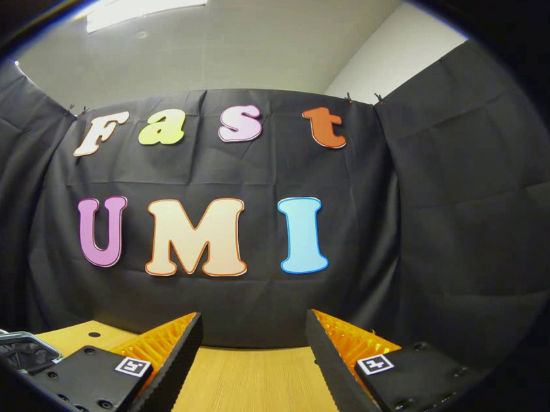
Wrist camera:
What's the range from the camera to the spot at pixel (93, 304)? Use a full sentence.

Looking through the camera, the spot at pixel (93, 304) is about 50.2 cm away.

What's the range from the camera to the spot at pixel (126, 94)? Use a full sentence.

Looking through the camera, the spot at pixel (126, 94) is about 185.6 cm away.

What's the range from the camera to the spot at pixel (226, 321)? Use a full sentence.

Looking through the camera, the spot at pixel (226, 321) is about 58.0 cm away.

